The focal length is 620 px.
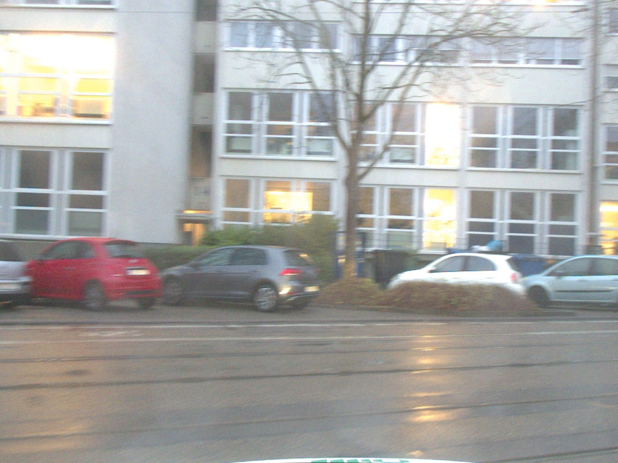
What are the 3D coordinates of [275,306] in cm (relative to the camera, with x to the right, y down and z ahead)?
(-74, 159, 1399)

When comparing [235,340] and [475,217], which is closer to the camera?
[235,340]

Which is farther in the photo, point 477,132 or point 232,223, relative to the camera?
point 477,132

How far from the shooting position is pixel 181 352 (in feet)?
27.0

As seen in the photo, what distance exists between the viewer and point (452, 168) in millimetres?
28317

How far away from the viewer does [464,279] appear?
671 inches

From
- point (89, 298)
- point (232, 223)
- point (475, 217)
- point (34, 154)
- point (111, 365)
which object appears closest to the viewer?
point (111, 365)

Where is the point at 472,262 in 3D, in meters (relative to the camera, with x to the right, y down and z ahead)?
(4.52, 0.81, 17.08)

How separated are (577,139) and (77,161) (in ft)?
71.2

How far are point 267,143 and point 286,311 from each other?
14949 mm

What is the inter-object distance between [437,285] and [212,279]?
18.1 ft

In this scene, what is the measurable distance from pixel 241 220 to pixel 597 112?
62.0 ft

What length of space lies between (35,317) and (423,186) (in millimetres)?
20122

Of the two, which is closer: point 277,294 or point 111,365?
point 111,365

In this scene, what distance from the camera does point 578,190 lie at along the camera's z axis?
91.3 ft

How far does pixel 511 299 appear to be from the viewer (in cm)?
1533

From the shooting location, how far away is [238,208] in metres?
27.6

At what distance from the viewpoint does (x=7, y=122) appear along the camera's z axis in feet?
69.4

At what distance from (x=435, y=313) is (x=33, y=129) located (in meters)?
14.8

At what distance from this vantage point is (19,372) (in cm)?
679

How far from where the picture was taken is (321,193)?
32631 mm

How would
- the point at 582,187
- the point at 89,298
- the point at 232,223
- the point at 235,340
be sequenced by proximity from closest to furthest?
1. the point at 235,340
2. the point at 89,298
3. the point at 232,223
4. the point at 582,187

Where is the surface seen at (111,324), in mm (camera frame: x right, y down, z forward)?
(-3456, 1557, 11068)
